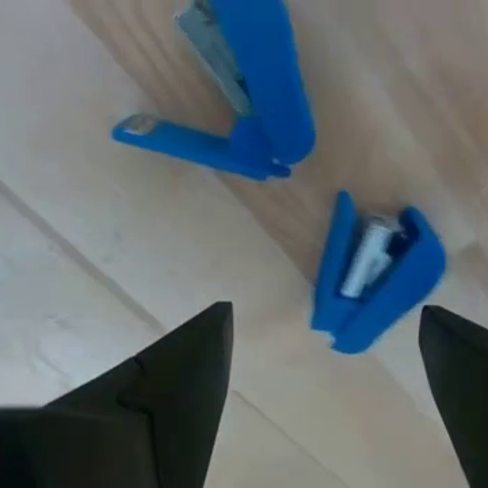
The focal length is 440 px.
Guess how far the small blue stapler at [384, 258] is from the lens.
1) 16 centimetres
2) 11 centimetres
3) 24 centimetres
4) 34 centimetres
2
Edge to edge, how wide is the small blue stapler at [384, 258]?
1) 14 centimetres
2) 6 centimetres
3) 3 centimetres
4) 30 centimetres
3
